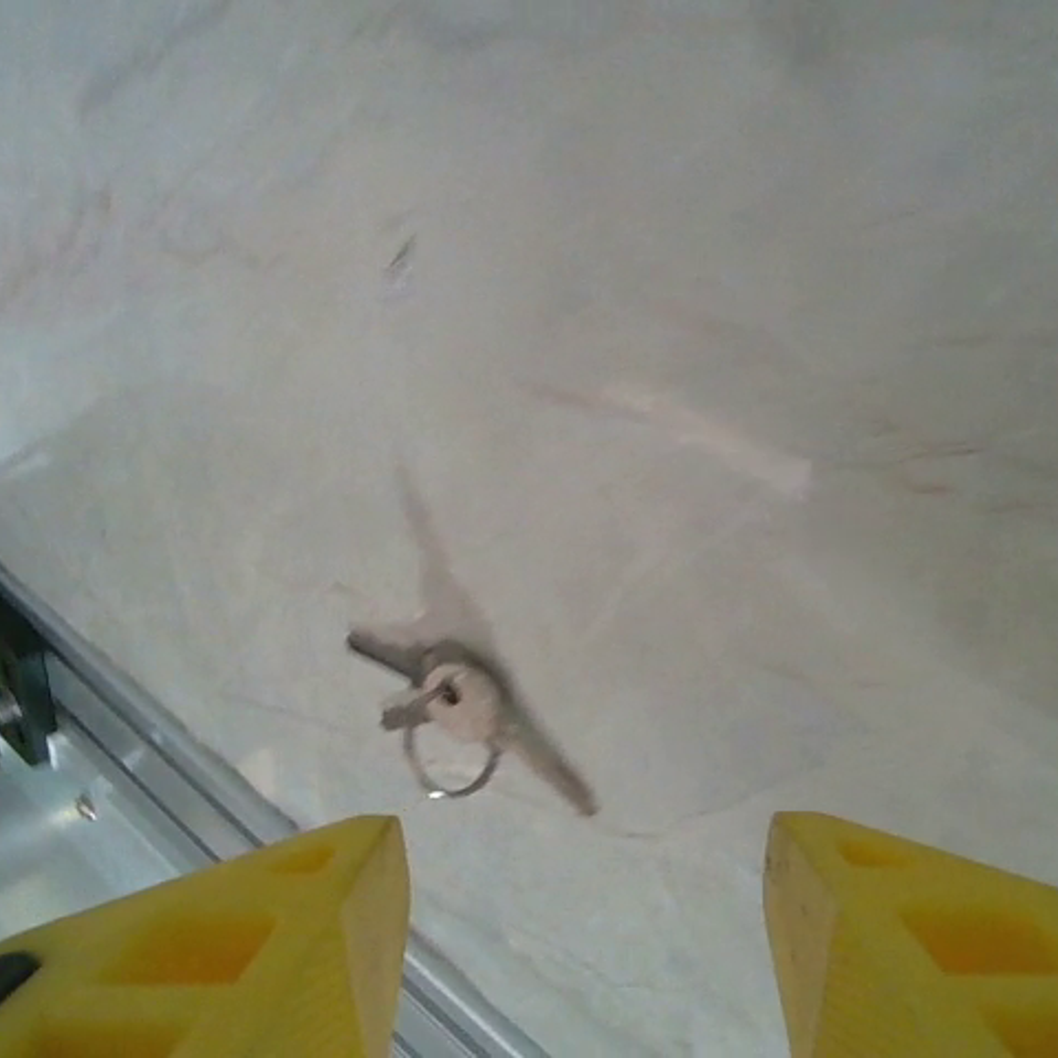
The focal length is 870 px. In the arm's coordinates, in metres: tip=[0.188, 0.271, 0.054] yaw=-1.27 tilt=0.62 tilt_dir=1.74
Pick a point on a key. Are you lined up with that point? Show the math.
Key: at (452, 717)
Going straight down, the gripper lands at: (759, 674)
Offset right in the image: about -0.066 m
Offset up in the image: about -0.033 m
Image right, in the arm's axes = (cos(yaw), sin(yaw)) = (cos(-1.27), sin(-1.27)) = (0.296, -0.955)
Image up, in the arm's axes = (-sin(yaw), cos(yaw)) = (0.955, 0.296)
Move = offset right * image right + offset up * image up = -0.066 * (0.296, -0.955) + (-0.033) * (0.955, 0.296) = (-0.051, 0.053) m
New position = tip + move = (0.188, 0.271) + (-0.051, 0.053) = (0.137, 0.324) m
Distance to move = sqrt((-0.051)^2 + 0.053^2) = 0.074 m
Lined up (within 0.02 m)? 0.074 >= 0.02, so no
